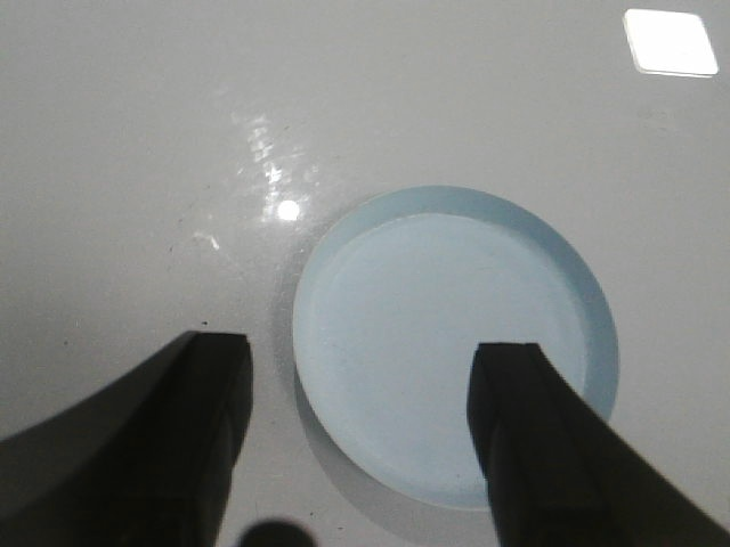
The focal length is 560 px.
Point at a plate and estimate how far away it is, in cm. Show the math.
Pixel: (429, 272)
Edge pixels: (325, 427), (571, 247)
Size in pixels = √((571 − 325)² + (427 − 247)²) = 305 px
Actual size ≈ 18.4 cm
Distance = focal length × actual size ÷ size in pixels = 560 × 18.4 ÷ 305 = 33.8 cm
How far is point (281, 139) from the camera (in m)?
0.39
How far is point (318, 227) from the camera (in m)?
0.36
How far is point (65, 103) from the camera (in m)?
0.38
